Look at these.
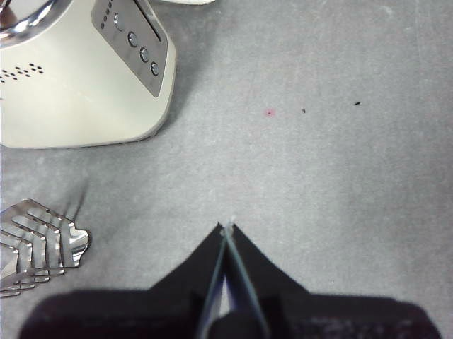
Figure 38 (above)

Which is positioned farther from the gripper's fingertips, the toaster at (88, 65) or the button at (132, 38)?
The button
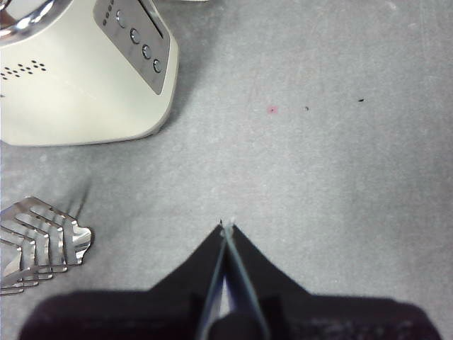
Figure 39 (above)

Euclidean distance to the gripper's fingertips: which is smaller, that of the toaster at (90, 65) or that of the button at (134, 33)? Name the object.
The toaster
